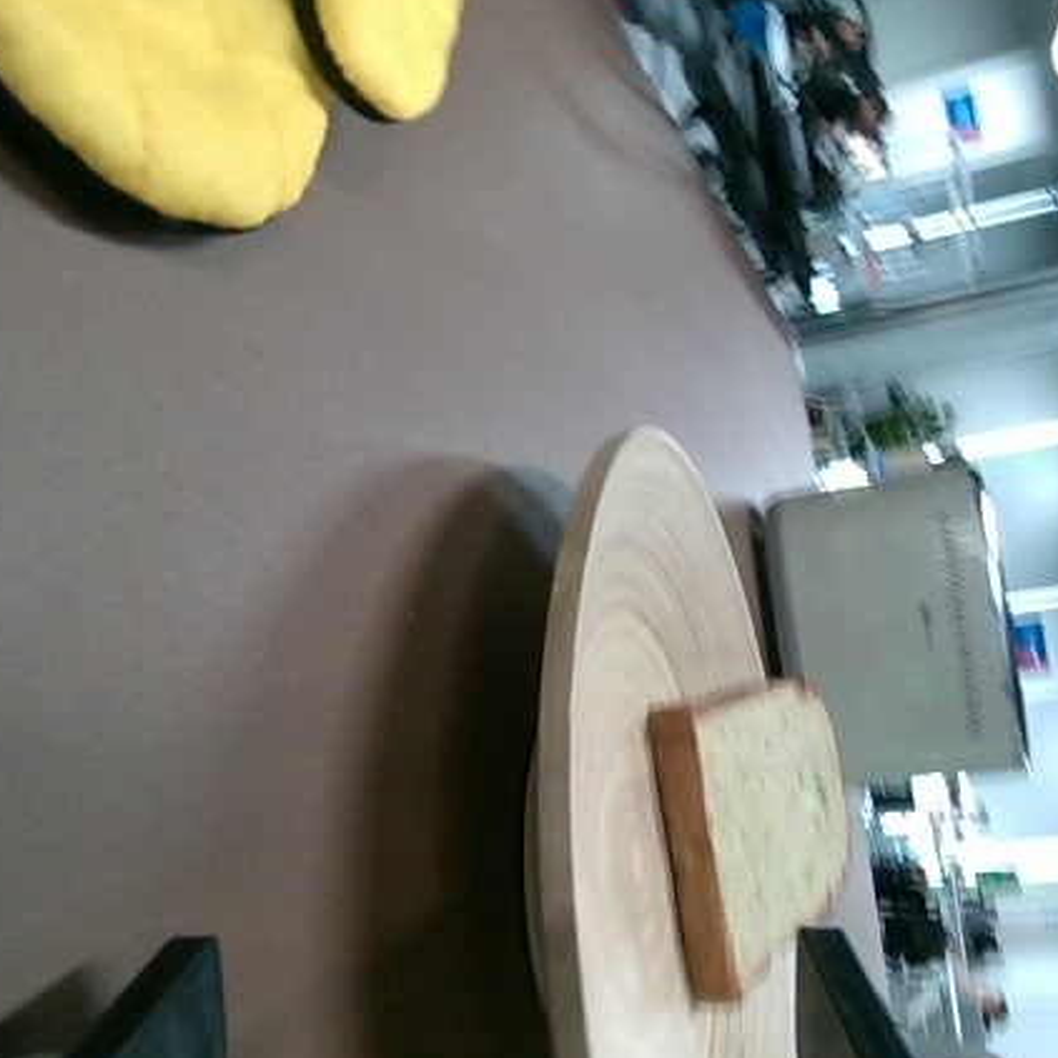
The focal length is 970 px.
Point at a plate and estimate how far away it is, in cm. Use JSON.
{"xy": [602, 723], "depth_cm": 30.4}
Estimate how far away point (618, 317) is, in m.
0.486
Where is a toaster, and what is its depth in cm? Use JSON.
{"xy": [903, 623], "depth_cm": 74.1}
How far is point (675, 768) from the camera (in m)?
0.353
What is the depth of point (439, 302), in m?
0.287
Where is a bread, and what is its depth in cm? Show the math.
Pixel: (763, 823)
Opposite edges: (734, 691), (776, 951)
Apparent size = √((776 - 734)² + (951 - 691)²) = 263 px
Real size ≈ 10.6 cm
Distance from the camera = focal length × real size / apparent size = 970 × 10.6 / 263 = 39.1 cm
